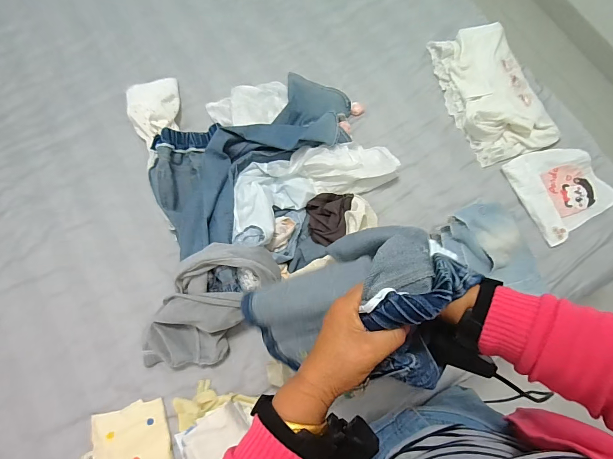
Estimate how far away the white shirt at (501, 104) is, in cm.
88.0
